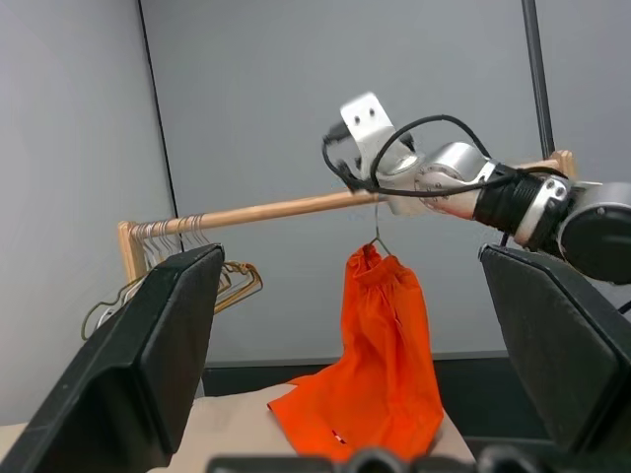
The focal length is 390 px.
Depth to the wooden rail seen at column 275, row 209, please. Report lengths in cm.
68.4 cm
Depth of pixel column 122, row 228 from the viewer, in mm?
713 mm
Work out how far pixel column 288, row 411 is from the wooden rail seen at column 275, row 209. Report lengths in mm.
328 mm
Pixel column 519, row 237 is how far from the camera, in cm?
34.8 cm
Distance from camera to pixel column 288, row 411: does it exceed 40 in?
nope
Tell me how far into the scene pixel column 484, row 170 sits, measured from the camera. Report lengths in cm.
35.6 cm
